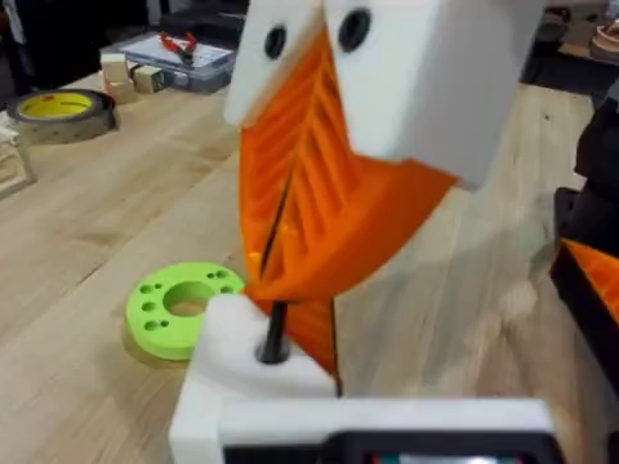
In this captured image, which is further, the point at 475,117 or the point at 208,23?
the point at 208,23

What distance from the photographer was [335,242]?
0.129 metres

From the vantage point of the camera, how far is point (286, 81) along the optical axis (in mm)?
161

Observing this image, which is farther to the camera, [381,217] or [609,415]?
[609,415]

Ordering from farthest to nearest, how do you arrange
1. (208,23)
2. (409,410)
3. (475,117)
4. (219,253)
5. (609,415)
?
(208,23), (219,253), (609,415), (475,117), (409,410)

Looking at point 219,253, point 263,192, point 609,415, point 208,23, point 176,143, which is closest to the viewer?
point 263,192

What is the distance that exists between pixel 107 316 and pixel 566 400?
345mm

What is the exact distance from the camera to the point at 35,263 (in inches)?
16.16

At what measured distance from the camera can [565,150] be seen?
64.6 cm

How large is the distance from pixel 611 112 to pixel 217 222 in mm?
363

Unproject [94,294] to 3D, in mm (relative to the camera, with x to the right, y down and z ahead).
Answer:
(-172, 50, 386)

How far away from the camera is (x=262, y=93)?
165mm

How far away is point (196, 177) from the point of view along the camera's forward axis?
0.536 meters

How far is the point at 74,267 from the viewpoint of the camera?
0.410 m

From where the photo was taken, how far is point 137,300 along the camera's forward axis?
355 mm

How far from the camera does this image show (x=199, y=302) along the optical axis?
0.380 m

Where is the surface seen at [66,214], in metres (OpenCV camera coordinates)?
(-0.234, -0.017, 0.467)

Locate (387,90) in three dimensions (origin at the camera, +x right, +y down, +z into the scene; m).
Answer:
(0.018, -0.033, 0.109)

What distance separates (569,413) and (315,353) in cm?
27.1

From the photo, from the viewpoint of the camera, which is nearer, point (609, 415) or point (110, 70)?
point (609, 415)

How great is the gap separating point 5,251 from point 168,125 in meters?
0.274

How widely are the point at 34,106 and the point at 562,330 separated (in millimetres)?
644

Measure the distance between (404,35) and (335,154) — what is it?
3.7 centimetres
